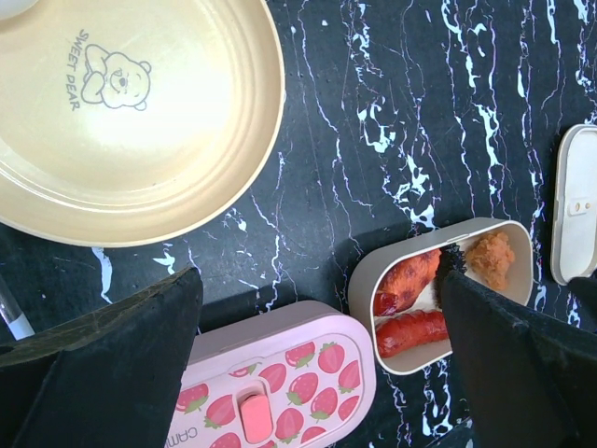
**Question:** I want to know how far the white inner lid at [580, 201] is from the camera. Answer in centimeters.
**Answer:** About 45.0 centimeters.

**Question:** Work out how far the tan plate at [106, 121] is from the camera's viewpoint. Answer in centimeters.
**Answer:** About 24.6 centimeters.

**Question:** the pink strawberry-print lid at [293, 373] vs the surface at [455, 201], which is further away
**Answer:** The surface at [455, 201].

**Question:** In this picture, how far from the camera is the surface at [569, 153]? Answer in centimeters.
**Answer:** About 42.7 centimeters.

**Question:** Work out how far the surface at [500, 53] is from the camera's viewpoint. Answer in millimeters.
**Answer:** About 376 millimeters.

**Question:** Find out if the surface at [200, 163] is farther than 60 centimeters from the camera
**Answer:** No.

